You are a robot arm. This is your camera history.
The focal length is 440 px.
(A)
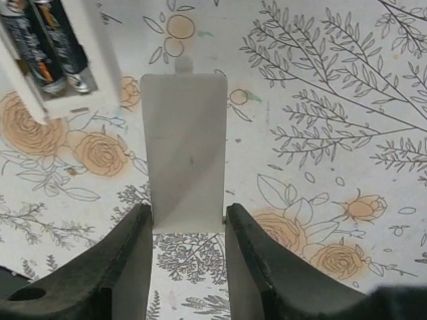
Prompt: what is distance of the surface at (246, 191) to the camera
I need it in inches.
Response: 9.3 inches

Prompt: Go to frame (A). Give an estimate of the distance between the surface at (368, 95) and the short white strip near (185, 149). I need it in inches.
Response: 4.4 inches

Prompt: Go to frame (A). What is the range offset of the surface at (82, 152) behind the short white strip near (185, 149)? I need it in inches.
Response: 4.1 inches

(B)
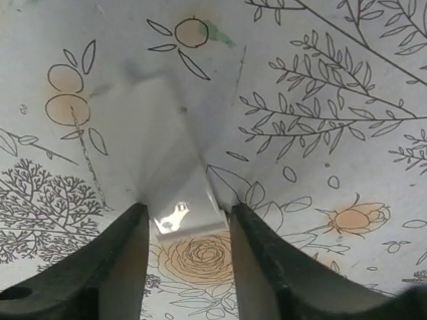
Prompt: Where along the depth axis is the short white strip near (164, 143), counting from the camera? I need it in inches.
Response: 5.2 inches

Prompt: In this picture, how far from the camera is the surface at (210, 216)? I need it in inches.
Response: 6.0 inches

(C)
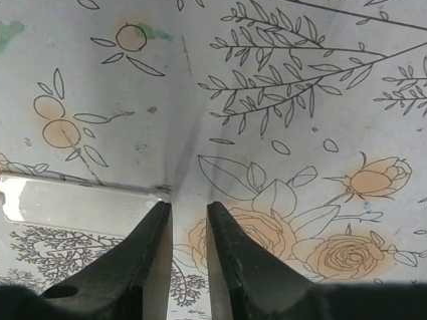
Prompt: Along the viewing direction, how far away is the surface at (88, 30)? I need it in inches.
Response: 4.7 inches

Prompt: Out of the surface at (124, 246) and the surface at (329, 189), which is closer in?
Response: the surface at (124, 246)

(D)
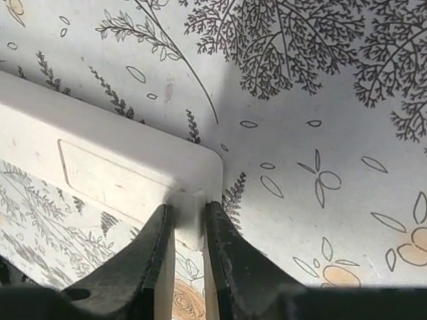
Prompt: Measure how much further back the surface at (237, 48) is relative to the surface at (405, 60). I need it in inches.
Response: 0.8 inches

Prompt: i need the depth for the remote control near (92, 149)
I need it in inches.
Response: 5.9 inches

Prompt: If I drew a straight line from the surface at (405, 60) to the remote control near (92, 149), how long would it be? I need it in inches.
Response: 4.0 inches

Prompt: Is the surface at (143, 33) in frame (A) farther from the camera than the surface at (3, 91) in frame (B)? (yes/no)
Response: yes

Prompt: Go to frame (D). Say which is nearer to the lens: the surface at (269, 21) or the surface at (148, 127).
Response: the surface at (269, 21)

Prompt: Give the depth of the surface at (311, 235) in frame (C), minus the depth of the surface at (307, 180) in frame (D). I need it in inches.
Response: 1.1 inches

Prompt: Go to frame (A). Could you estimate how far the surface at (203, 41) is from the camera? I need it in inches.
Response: 7.9 inches

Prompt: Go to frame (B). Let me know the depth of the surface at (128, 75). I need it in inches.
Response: 4.6 inches

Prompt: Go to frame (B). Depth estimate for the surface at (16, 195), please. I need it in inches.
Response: 5.6 inches

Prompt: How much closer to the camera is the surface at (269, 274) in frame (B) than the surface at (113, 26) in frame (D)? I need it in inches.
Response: 2.2 inches

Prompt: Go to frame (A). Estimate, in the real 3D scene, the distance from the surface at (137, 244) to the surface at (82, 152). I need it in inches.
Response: 5.7 inches

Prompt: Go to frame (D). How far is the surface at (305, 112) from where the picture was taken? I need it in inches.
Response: 4.8 inches

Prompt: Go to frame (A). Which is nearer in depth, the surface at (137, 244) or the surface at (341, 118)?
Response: the surface at (137, 244)

